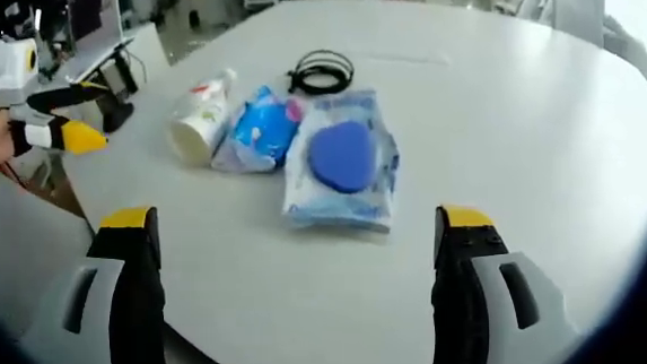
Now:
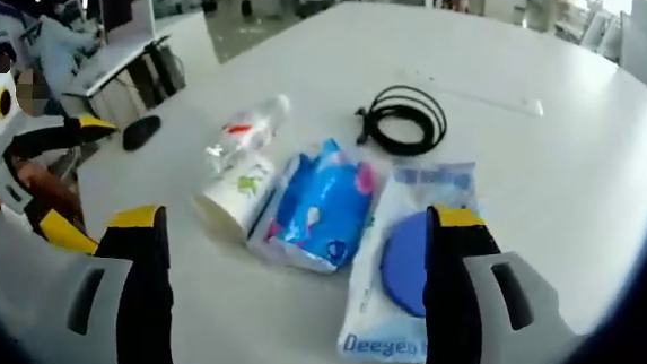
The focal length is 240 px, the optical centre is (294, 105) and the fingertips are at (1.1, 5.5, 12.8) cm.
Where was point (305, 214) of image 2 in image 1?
[250, 132]
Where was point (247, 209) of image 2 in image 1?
[210, 134]
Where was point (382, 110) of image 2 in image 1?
[305, 70]
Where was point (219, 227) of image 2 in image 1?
[190, 159]
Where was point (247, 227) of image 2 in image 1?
[211, 149]
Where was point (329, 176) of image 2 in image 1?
[265, 109]
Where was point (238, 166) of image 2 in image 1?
[201, 107]
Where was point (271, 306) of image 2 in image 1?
[233, 202]
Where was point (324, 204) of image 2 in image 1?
[263, 124]
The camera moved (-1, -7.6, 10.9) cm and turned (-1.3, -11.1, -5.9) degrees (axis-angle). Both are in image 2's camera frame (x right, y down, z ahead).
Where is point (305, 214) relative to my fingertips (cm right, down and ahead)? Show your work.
Same point in image 1: (250, 132)
Lens distortion: too large to triangulate
Depth by eye ≈ 19.3 cm
Right of the camera ≈ 0.9 cm
Down from the camera ≈ 9.4 cm
Offset = (right, down, depth) − fingertips = (0.9, 9.4, 19.3) − (1.1, 5.5, 12.8) = (-0.2, 3.9, 6.5) cm
If I closed now, would that point be between the fingertips? no
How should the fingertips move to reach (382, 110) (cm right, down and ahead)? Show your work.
Same point in image 1: (305, 70)
Lens distortion: small
Without the rotation = (305, 70) rotated by (1.3, 11.1, 5.9) degrees = (357, 67)
Shift in y = 67 − 110 = -43 px
Pixels from centre = 67 − 105 = -38 px
Depth = (focal length × move down − pixels from centre × move ahead) ÷ shift = (240 × (-7.6) − (-38) × 10.9) ÷ (-43) = (-1824 − (-414.2)) ÷ (-43) = -1409.8 ÷ (-43) = 32.8 cm
Right of the camera ≈ 12.5 cm
Down from the camera ≈ 0.6 cm
Offset = (right, down, depth) − fingertips = (12.5, 0.6, 32.8) − (1.1, 5.5, 12.8) = (11.4, -4.9, 20.0) cm
If I closed now, would that point be between the fingertips? no
